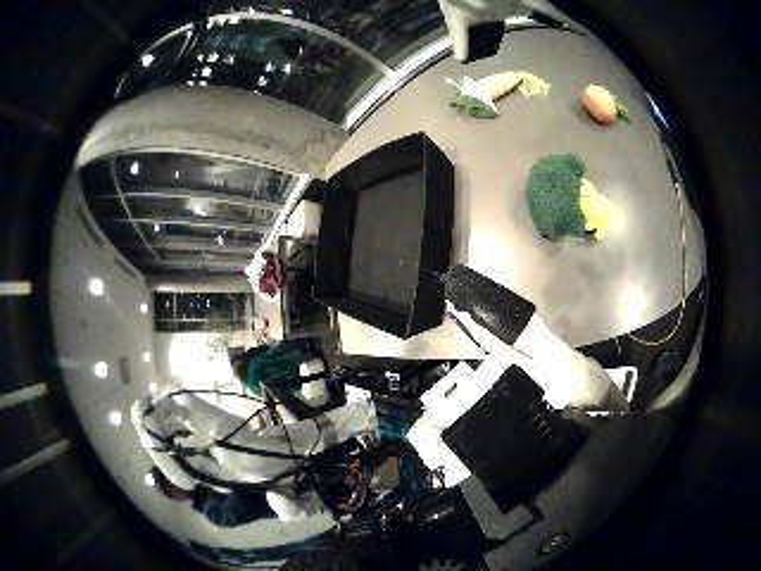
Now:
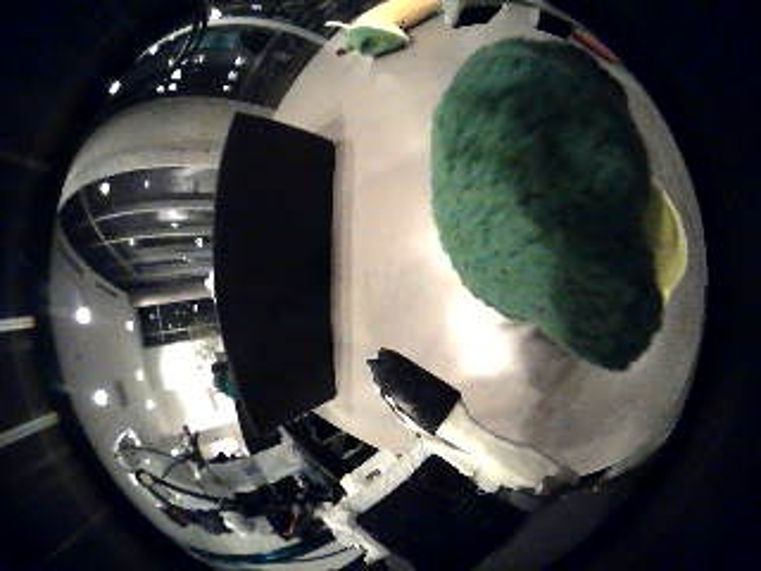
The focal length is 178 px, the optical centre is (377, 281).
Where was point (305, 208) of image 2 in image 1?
[448, 196]
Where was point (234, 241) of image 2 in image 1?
[431, 201]
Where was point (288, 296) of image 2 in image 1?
[442, 240]
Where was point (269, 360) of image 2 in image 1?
[431, 274]
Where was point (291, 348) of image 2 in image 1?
[438, 271]
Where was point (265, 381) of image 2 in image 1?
[426, 288]
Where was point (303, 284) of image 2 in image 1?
[446, 236]
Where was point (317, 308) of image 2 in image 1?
[448, 253]
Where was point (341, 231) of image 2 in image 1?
[462, 213]
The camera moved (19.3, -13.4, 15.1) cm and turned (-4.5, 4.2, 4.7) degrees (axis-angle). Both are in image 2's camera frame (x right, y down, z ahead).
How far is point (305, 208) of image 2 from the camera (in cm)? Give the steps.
Match in image 1: (448, 196)
Lens distortion: too large to triangulate
Depth: about 19.0 cm
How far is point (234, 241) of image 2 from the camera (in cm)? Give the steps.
Match in image 1: (431, 201)
Lens distortion: too large to triangulate
Depth: about 13.6 cm
